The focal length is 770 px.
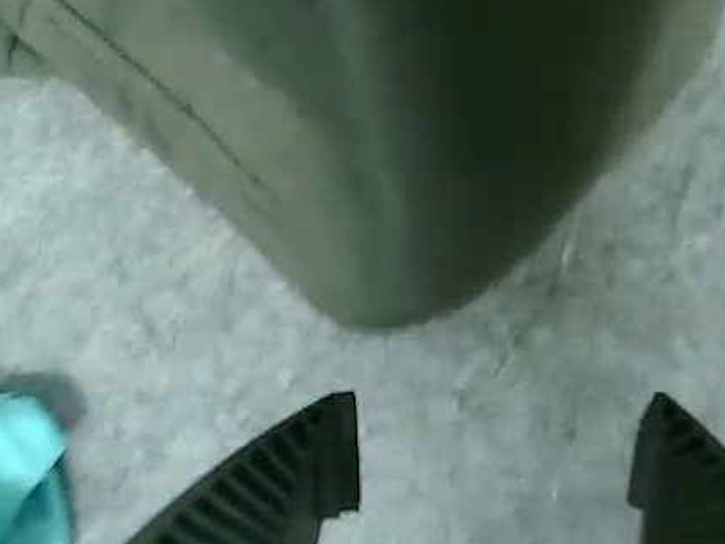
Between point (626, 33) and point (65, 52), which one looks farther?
point (65, 52)

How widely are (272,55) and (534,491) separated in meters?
0.16

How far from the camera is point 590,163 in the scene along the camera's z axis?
245mm

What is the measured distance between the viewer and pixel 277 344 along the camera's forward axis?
258 millimetres

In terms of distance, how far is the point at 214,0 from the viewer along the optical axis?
0.25m

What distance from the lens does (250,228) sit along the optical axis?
260 mm

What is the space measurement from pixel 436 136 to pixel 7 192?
148mm

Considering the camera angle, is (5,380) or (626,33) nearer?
(626,33)

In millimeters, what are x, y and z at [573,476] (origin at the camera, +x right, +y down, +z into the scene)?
(68, 66, 245)

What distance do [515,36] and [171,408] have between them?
16.3 cm

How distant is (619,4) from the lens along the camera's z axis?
22.2 cm

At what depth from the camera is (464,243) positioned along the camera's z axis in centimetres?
25.0

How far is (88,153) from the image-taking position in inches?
10.56

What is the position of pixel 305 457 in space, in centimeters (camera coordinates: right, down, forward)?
(-0.9, 2.8, 11.5)

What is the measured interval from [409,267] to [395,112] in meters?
0.05

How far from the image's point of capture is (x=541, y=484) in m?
0.25

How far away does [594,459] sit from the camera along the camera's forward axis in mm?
244

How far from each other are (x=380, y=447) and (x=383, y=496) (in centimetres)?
1.6

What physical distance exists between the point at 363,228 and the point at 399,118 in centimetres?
3.7

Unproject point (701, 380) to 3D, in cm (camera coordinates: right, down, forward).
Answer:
(10.8, 3.5, 24.1)
